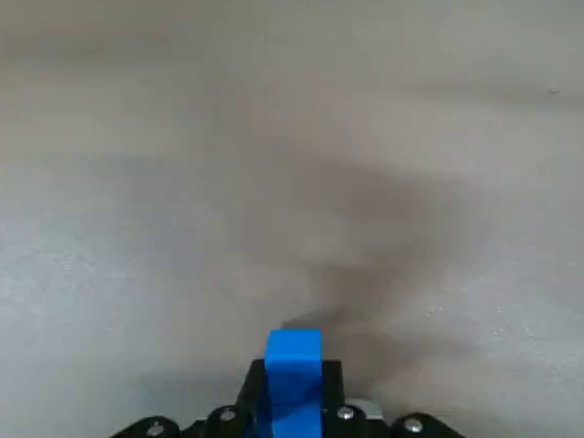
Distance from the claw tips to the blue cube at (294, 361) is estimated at 25 mm.
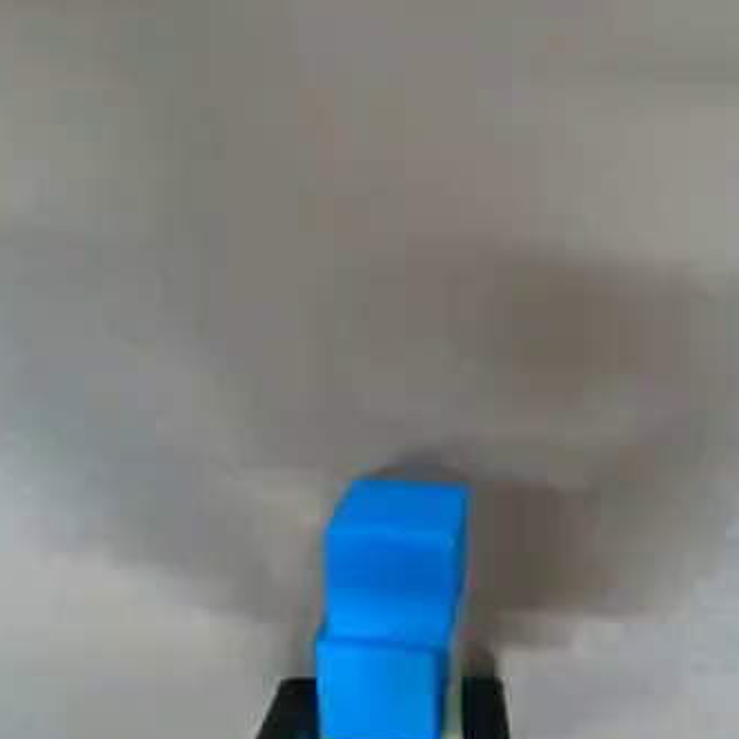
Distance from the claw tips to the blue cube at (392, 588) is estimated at 40 mm.
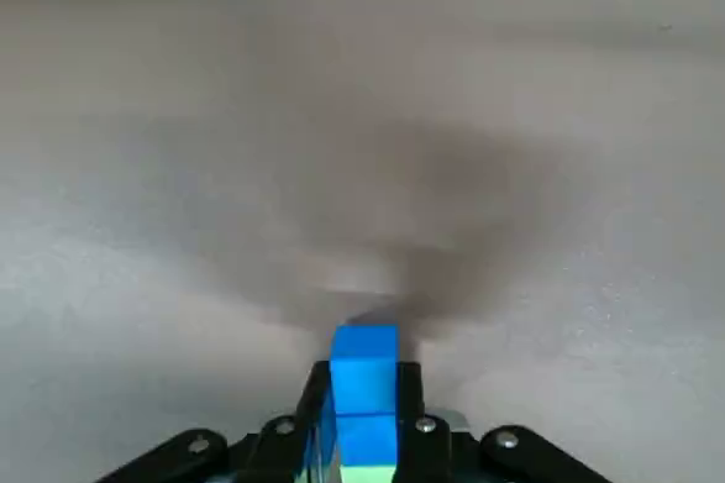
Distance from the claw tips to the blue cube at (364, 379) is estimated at 20 mm.
